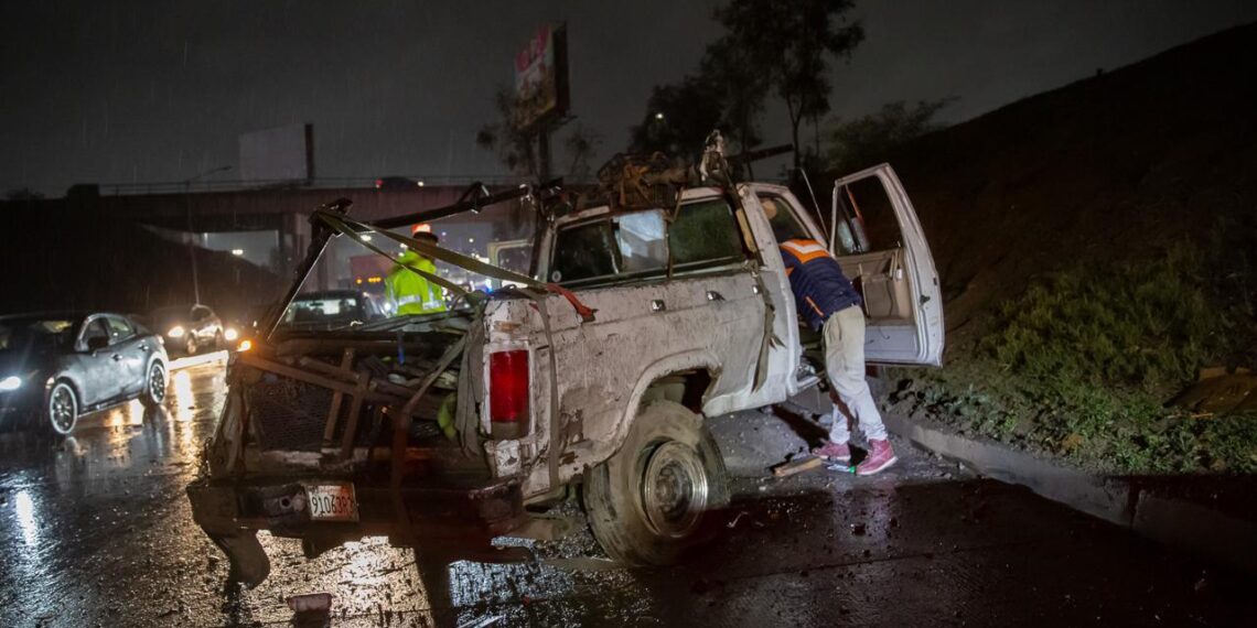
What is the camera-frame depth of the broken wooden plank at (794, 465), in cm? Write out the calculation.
Edge pixels: (773, 476), (823, 460)
Actual span across the view ≈ 38.1 cm
Apparent span = √((823 - 773)² + (476 - 460)²) = 52 px
Focal length ≈ 790 px
Distance from the camera = focal length · actual span / apparent span = 790 · 38.1 / 52 = 578.8 cm
